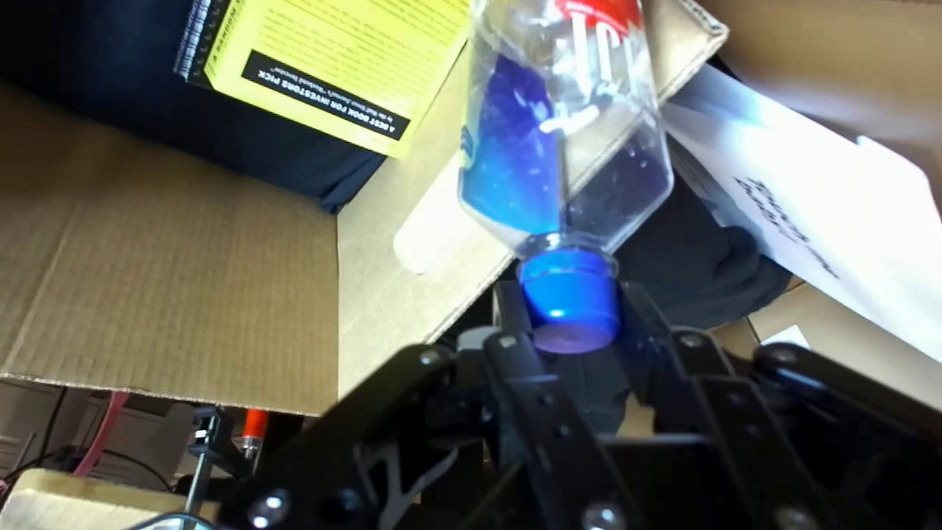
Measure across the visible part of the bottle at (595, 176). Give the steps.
Real span ≈ 6.7 cm
Endpoints: (461, 176), (672, 176)
Span in pixels = 672 − 461 = 211 px
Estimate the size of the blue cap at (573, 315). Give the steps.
Real span ≈ 3.1 cm
Endpoints: (562, 250), (580, 353)
Span in pixels = √((580 − 562)² + (353 − 250)²) = 105 px
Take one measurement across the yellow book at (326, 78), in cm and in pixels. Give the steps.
Real span ≈ 16.1 cm
Endpoints: (203, 78), (444, 78)
Span in pixels = 444 − 203 = 241 px
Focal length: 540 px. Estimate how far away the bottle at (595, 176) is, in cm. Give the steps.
Depth = focal length × real span ÷ span in pixels = 540 × 6.7 ÷ 211 = 17.1 cm
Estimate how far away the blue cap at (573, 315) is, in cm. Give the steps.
Depth = focal length × real span ÷ span in pixels = 540 × 3.1 ÷ 105 = 15.9 cm
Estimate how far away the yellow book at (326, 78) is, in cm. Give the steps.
Depth = focal length × real span ÷ span in pixels = 540 × 16.1 ÷ 241 = 36.1 cm
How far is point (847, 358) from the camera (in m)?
0.65
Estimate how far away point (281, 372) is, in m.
0.35
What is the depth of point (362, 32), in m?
0.36
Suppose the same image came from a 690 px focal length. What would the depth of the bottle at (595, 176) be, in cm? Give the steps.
Depth = focal length × real span ÷ span in pixels = 690 × 6.7 ÷ 211 = 21.9 cm
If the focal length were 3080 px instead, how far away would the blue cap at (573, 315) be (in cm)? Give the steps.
Depth = focal length × real span ÷ span in pixels = 3080 × 3.1 ÷ 105 = 90.9 cm
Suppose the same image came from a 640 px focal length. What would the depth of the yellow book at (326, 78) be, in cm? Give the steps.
Depth = focal length × real span ÷ span in pixels = 640 × 16.1 ÷ 241 = 42.8 cm
